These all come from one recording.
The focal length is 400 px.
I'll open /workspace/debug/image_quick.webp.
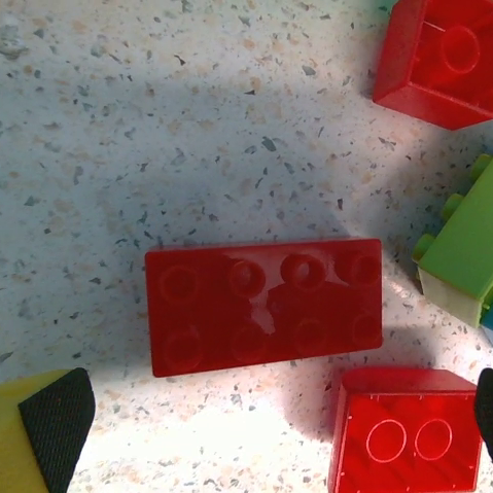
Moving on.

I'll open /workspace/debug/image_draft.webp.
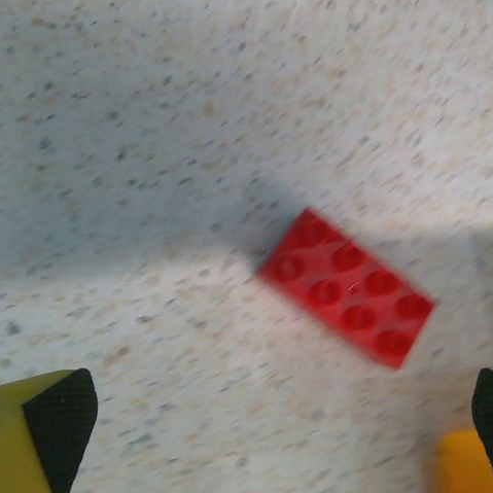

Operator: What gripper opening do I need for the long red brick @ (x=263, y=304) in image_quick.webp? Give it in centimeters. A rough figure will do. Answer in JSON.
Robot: {"answer_cm": 3}
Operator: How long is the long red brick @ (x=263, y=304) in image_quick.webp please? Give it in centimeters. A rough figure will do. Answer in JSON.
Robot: {"answer_cm": 6}
